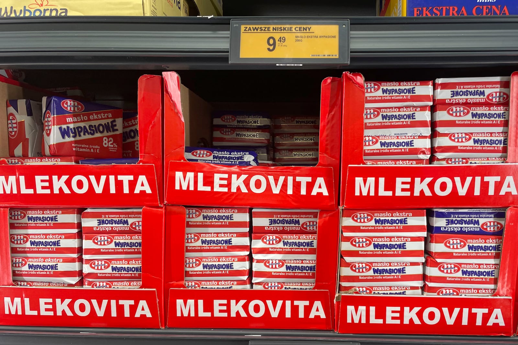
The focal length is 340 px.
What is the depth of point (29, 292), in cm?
41.8
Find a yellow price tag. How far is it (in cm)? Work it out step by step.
Position in the image: (289, 42)
Opposite edges: (240, 42), (338, 41)
Apparent size = sqrt((338 - 240)**2 + (42 - 41)**2) = 98 px
True size ~ 10.7 cm
Distance from the camera = focal length * true size / apparent size = 340 * 10.7 / 98 = 37.1 cm
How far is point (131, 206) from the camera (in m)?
0.41
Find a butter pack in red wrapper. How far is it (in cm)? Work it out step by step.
Position in the image: (81, 129)
Opposite edges: (43, 120), (121, 137)
Apparent size = sqrt((121 - 43)**2 + (137 - 120)**2) = 80 px
True size ~ 10.7 cm
Distance from the camera = focal length * true size / apparent size = 340 * 10.7 / 80 = 45.5 cm
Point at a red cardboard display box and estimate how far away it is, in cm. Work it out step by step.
Position in the image: (247, 177)
Opposite edges: (164, 150), (337, 171)
Apparent size = sqrt((337 - 164)**2 + (171 - 150)**2) = 174 px
True size ~ 20.4 cm
Distance from the camera = focal length * true size / apparent size = 340 * 20.4 / 174 = 39.9 cm
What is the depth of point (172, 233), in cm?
41.2
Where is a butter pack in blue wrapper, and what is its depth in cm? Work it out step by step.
Position in the image: (467, 220)
Opposite edges: (428, 220), (505, 221)
Apparent size = sqrt((505 - 428)**2 + (221 - 220)**2) = 77 px
True size ~ 9.0 cm
Distance from the camera = focal length * true size / apparent size = 340 * 9.0 / 77 = 39.7 cm
